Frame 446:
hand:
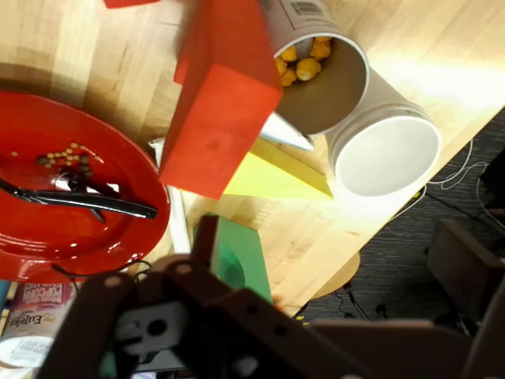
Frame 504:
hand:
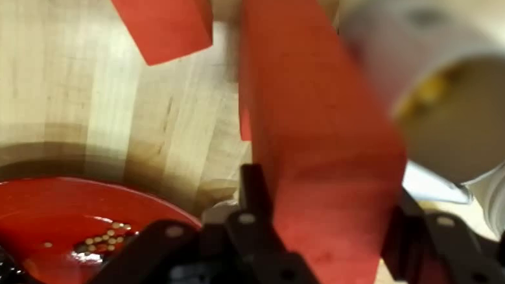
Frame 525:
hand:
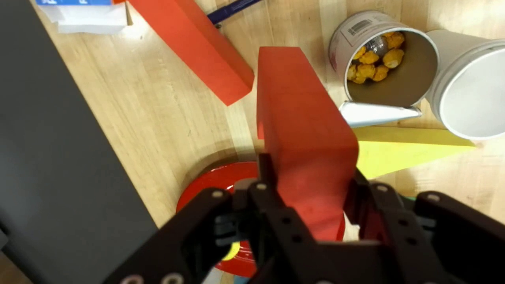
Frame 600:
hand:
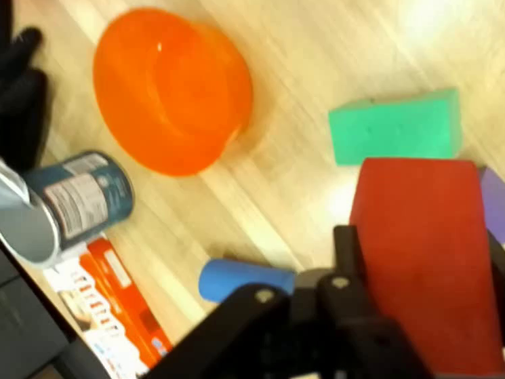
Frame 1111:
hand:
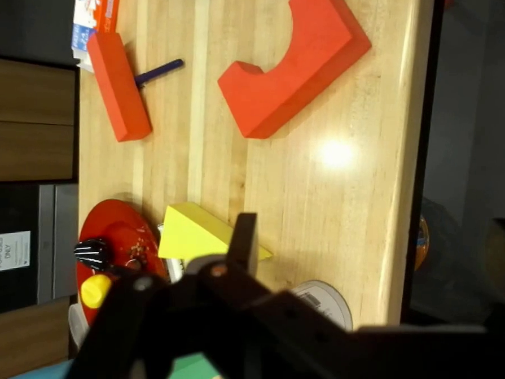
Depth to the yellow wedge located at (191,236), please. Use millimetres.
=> 500 mm.
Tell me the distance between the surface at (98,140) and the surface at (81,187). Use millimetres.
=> 105 mm.
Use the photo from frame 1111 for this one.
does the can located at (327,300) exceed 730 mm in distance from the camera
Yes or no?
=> No.
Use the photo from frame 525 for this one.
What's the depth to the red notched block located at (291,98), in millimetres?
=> 159 mm.
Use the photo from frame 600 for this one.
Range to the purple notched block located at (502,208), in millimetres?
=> 265 mm.
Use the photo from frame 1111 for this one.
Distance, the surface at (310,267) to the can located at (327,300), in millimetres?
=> 43 mm.
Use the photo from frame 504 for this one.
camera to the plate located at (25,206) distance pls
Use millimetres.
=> 310 mm.
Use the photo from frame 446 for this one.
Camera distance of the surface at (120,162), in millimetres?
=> 365 mm.
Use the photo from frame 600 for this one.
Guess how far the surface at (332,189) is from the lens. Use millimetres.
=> 368 mm.
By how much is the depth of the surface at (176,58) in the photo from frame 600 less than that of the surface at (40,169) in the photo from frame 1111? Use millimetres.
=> 2169 mm.
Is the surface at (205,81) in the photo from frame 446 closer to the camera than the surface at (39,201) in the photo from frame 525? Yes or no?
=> Yes.
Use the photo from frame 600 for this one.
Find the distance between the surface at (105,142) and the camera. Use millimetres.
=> 488 mm.
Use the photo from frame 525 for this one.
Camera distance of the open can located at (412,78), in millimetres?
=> 268 mm.
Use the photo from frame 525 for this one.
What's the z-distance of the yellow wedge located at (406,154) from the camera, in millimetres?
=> 340 mm.
